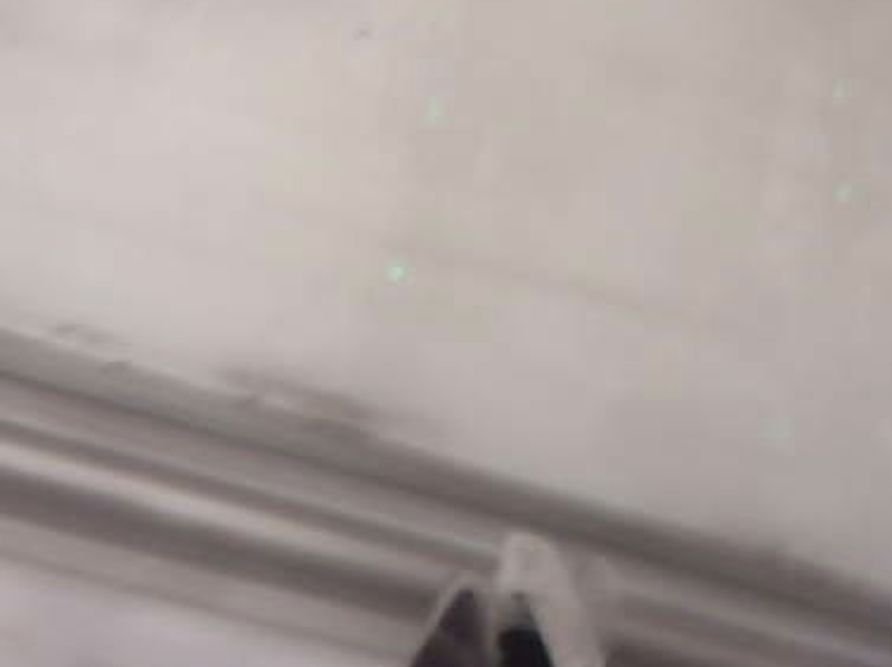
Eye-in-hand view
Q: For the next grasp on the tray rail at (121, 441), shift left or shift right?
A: left
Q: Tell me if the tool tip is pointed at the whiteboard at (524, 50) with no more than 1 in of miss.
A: nope
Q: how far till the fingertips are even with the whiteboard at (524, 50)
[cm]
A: 31.8 cm
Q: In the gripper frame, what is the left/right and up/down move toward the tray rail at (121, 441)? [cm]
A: 17.4 cm to the left, 20.7 cm down
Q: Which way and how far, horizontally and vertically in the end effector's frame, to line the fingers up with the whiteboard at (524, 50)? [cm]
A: 1.8 cm to the left, 7.0 cm down
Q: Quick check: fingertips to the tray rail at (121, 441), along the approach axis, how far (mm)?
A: 253 mm
